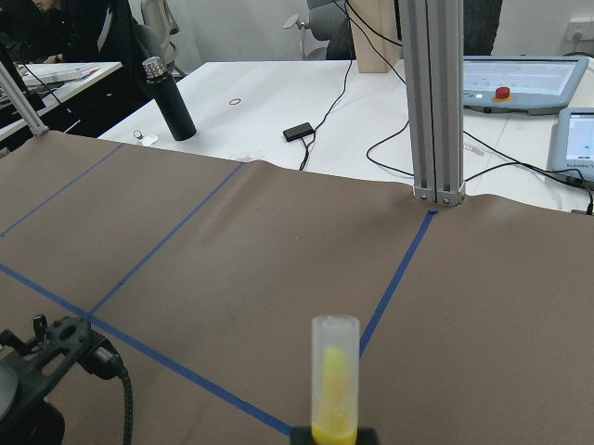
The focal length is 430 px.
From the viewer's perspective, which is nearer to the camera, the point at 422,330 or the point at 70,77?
the point at 422,330

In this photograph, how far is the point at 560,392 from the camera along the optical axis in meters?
0.399

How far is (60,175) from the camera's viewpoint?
3.380ft

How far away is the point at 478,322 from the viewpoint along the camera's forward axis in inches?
18.64

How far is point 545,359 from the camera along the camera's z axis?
42.6 cm

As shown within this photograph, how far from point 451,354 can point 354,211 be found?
272mm

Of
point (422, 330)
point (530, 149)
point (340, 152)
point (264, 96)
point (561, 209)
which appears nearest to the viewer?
point (422, 330)

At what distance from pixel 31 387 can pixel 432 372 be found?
0.365m

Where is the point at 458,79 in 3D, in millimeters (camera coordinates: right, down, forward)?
(185, -163, 492)

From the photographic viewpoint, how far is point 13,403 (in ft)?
1.022

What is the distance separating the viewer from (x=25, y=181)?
106.0 centimetres

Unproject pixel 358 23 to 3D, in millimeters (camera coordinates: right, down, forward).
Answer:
(171, -549, 1190)

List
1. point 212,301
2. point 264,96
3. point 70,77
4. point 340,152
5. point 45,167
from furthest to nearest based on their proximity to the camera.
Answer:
1. point 70,77
2. point 264,96
3. point 45,167
4. point 340,152
5. point 212,301

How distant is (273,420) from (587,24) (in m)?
2.361

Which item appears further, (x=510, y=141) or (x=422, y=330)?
(x=510, y=141)

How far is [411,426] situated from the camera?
0.410m

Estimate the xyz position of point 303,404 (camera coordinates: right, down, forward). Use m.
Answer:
(0.007, 0.195, 0.454)

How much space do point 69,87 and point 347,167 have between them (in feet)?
5.207

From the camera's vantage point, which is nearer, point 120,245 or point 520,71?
point 120,245

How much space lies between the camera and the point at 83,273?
722 millimetres

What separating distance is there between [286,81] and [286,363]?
1085 millimetres

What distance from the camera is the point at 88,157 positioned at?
3.520ft

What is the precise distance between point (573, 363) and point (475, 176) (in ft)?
1.517
